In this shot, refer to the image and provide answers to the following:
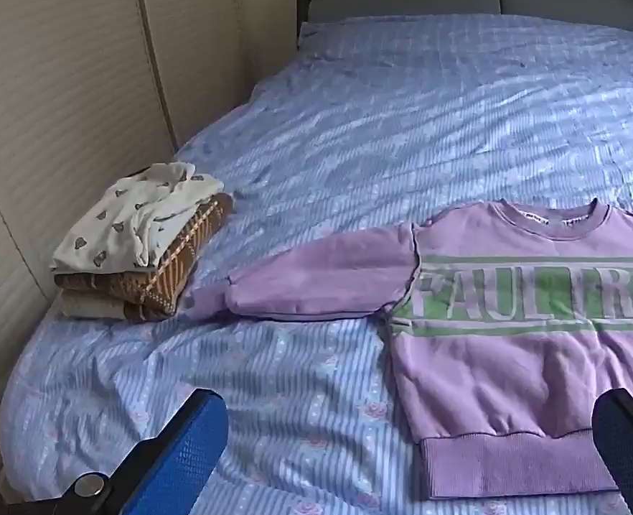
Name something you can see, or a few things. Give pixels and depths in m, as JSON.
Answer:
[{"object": "small purple sweatshirt", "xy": [566, 345], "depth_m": 0.367}, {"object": "blue quilt", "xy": [486, 123], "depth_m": 0.782}]

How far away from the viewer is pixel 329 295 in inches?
19.04

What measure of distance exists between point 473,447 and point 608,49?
1.592 metres

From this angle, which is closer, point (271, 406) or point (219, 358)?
point (271, 406)

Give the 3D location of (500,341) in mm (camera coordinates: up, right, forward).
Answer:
(-83, 178, 399)

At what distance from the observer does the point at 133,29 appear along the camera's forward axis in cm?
146.3

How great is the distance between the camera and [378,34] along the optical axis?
155.1 centimetres

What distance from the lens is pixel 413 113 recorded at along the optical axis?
0.872m

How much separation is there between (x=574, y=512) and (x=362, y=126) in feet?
2.515

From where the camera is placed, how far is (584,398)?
31.5 cm

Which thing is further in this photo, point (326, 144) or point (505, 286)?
point (326, 144)

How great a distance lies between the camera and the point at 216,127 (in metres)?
1.069

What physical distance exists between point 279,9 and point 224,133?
160.6cm

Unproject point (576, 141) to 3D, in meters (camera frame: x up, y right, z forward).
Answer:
(0.216, 0.458, 0.673)

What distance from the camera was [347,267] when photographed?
0.527 metres

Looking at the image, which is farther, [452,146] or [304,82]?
[304,82]

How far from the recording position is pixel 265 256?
1.874 feet

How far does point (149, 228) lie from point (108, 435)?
23.8 cm
